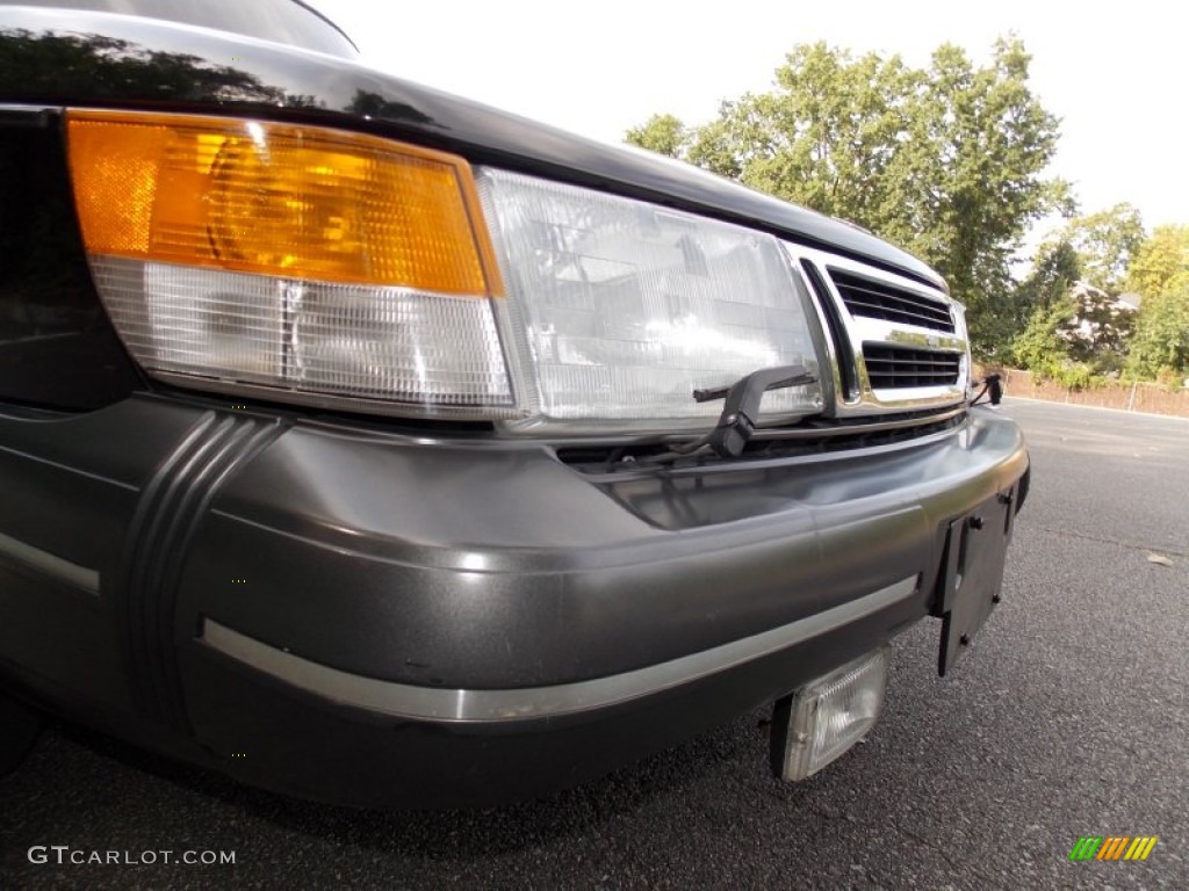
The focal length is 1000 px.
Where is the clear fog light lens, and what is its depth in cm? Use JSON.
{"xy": [829, 715], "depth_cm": 63.8}
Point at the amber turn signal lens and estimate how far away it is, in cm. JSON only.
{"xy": [279, 200], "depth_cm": 46.3}
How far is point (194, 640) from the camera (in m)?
0.443
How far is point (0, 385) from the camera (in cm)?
53.0
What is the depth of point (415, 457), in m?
0.451
